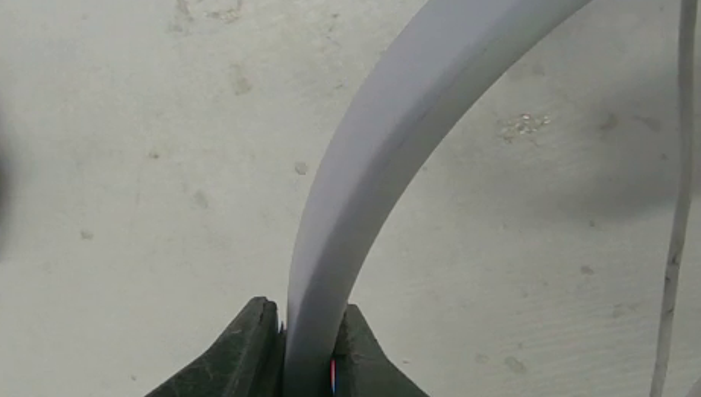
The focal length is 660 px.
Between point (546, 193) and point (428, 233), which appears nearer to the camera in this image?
point (546, 193)

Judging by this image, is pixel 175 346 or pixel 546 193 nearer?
pixel 546 193

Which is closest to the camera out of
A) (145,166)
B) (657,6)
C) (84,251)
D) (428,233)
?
(657,6)

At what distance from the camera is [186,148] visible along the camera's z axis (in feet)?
1.068

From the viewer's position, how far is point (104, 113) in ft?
1.080

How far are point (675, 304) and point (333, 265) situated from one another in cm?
24.9

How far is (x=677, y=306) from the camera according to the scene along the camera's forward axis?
29.6 centimetres

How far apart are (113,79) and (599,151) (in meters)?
0.226

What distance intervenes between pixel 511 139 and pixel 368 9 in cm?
8.1

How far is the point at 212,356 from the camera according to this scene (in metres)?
0.103

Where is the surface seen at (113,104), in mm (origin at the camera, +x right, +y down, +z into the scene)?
(-117, -46, 326)

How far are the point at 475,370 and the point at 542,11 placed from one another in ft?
0.907

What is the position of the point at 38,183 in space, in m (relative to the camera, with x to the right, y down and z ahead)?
(-0.171, -0.008, 0.357)

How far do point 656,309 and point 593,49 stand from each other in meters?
0.122

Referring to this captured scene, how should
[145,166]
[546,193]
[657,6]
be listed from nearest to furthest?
[657,6] → [546,193] → [145,166]

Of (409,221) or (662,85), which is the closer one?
(662,85)

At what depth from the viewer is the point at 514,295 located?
0.314m

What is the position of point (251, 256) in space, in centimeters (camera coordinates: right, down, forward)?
(-5.2, 3.0, 34.2)

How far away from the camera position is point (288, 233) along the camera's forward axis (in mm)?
330

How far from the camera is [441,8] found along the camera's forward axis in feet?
0.336

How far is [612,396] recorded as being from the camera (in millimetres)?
322

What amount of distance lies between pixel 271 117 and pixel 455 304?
0.416 ft

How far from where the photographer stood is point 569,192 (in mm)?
288
